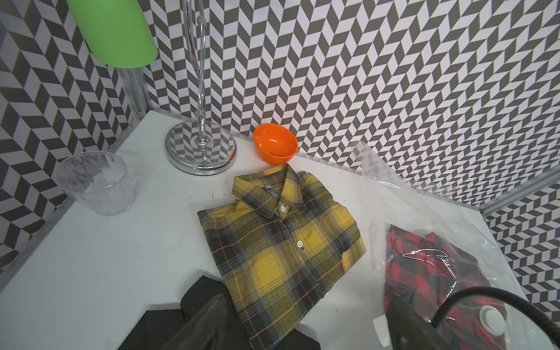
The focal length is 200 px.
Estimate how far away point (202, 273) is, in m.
0.330
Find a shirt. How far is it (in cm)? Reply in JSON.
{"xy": [284, 241], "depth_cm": 36.4}
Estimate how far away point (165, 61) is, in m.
0.417
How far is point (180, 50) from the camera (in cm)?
39.9
